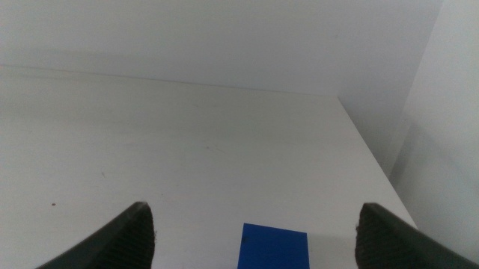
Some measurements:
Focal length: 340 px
EE-frame vertical error the blue cube - Down by 9.4 centimeters
fingers to the blue cube forward along the approach axis - 10.7 centimeters
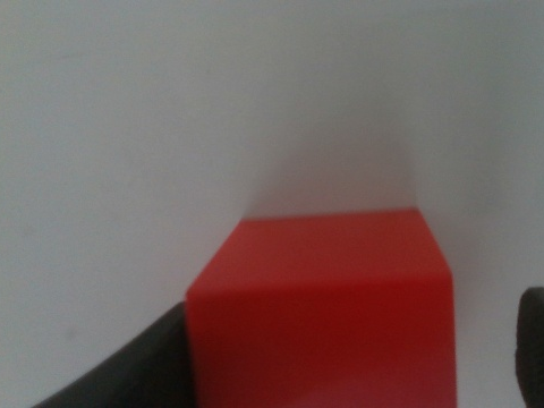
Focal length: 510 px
EE-frame vertical error the red cube - Up by 1.7 centimeters
